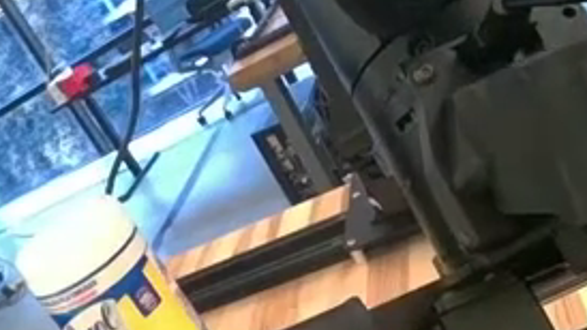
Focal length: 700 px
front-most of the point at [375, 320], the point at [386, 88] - the point at [375, 320]
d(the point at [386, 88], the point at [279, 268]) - 59.3 cm
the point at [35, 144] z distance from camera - 527.2 cm
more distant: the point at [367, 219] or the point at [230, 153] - the point at [230, 153]
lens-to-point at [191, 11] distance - 463.0 cm
